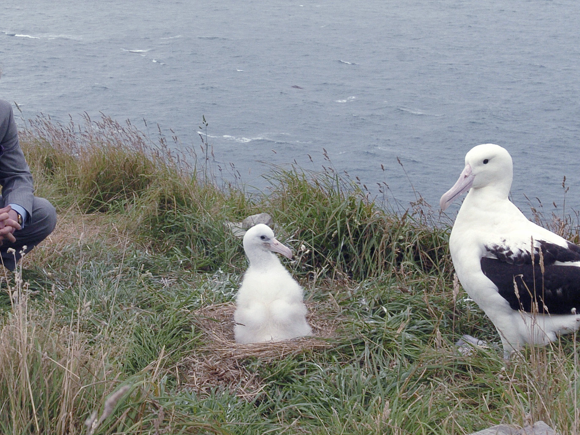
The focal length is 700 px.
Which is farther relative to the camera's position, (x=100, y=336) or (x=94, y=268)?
(x=94, y=268)

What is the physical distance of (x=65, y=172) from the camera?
6.45 m

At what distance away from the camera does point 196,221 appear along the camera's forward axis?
531 centimetres

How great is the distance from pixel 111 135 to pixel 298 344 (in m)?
3.72

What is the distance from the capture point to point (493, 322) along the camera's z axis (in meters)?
3.87

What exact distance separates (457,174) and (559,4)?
22.7 m

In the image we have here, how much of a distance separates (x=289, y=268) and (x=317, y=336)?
115cm

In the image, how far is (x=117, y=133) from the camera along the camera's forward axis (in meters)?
6.80

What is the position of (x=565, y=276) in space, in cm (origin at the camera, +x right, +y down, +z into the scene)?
(144, 31, 366)

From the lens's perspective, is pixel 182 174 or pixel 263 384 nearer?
pixel 263 384

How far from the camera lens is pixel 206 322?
4089mm

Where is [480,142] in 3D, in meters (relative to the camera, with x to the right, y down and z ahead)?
(4.44, -1.74, 16.30)

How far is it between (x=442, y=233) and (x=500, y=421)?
241cm

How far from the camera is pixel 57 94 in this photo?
19.3m

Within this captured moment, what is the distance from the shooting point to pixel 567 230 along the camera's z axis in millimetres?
5054

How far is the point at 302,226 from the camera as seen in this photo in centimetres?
509

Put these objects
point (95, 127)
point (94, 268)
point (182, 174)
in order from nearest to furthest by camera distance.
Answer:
point (94, 268) < point (182, 174) < point (95, 127)

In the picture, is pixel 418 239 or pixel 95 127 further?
pixel 95 127

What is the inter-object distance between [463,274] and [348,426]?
54.0 inches

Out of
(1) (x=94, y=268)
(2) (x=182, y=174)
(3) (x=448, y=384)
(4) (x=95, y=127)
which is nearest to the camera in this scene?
(3) (x=448, y=384)

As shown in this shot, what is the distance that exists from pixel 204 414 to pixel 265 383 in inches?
25.5

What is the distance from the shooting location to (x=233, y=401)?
10.9ft

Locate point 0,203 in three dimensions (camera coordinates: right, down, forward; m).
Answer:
(-1.77, -0.08, 4.23)
